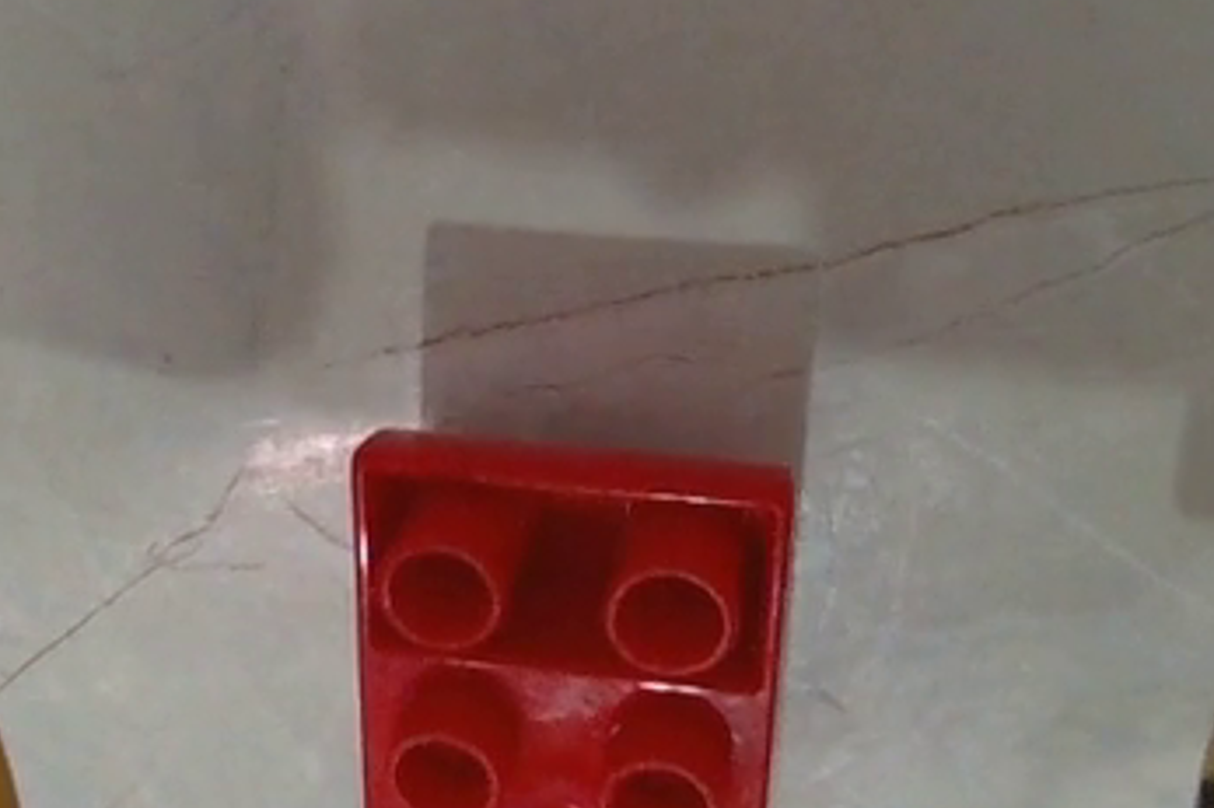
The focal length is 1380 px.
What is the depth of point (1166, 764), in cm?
11.8
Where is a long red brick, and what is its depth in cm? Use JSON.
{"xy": [572, 760], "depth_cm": 10.8}
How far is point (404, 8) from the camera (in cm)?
10.6
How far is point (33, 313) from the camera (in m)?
0.12
